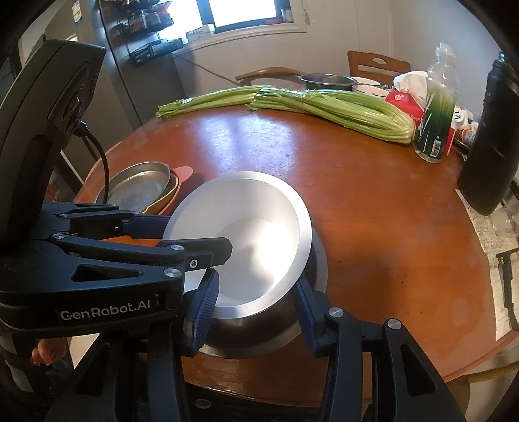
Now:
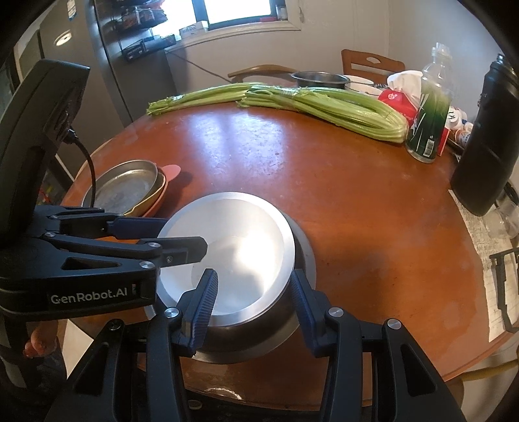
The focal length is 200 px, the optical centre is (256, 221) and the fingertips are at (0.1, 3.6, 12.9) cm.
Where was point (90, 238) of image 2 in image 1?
[104, 239]
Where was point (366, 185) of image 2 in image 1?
[375, 185]
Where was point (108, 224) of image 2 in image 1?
[123, 223]
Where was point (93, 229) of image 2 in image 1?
[107, 228]
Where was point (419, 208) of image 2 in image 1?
[427, 206]
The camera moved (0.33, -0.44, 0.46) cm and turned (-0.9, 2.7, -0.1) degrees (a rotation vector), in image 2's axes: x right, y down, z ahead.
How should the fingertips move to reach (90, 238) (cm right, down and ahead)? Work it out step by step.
Same point in image 1: (104, 239)
Lens distortion: too large to triangulate
Depth by eye ~ 11.5 cm
Right of the camera ~ -12.8 cm
Down from the camera ~ 1.3 cm
Offset = (right, down, depth) - fingertips = (-12.8, 1.3, 11.5) - (0.1, 3.6, 12.9) = (-12.9, -2.3, -1.4) cm
If I closed now, would that point be between the fingertips? no
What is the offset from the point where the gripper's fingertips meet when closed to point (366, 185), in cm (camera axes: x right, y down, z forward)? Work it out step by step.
Same point in image 1: (375, 185)
Lens distortion: too large to triangulate
Depth by eye ~ 24.6 cm
Right of the camera ~ 15.3 cm
Down from the camera ~ -5.1 cm
Offset = (right, down, depth) - fingertips = (15.3, -5.1, 24.6) - (0.1, 3.6, 12.9) = (15.2, -8.7, 11.7) cm
If I closed now, would that point be between the fingertips? no
